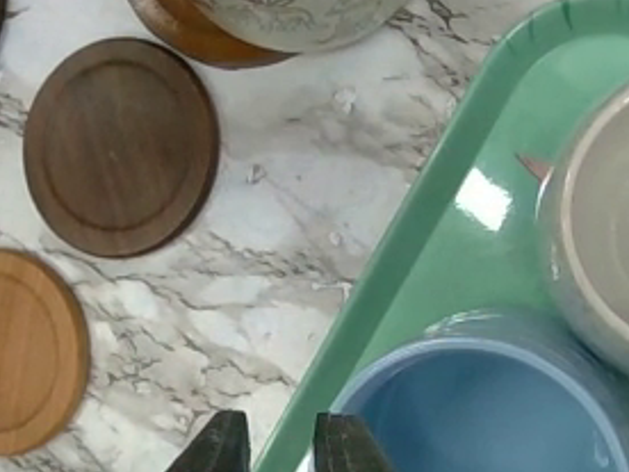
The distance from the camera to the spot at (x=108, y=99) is 375 millimetres.
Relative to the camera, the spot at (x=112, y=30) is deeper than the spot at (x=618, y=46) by 69 millimetres.
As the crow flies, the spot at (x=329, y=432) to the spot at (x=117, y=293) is 262 millimetres.
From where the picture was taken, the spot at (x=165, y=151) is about 365 millimetres away.
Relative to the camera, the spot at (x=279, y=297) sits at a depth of 353 millimetres.
